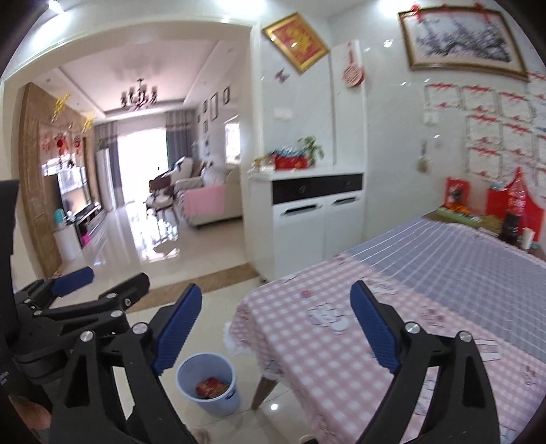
What distance separates the white cabinet near 307,219 from the camera (centimeters)? Round it. Leave out the unit.
Answer:
139
Does the gap between the lens and the table near 336,296 exceed 60 centimeters? Write 1 for yes and 0 for no.
Answer:
0
Distance of the spot at pixel 356,398 from the lens (centimeters)? Round it. Leave out the unit.
Answer:
19
200 centimeters — is the spot at pixel 374,72 closer than that to the camera? Write 1 for yes and 0 for no.
Answer:
1
From the camera's point of view, which is nearer: the spot at pixel 382,174 or the spot at pixel 103,150?
Answer:
spot at pixel 382,174
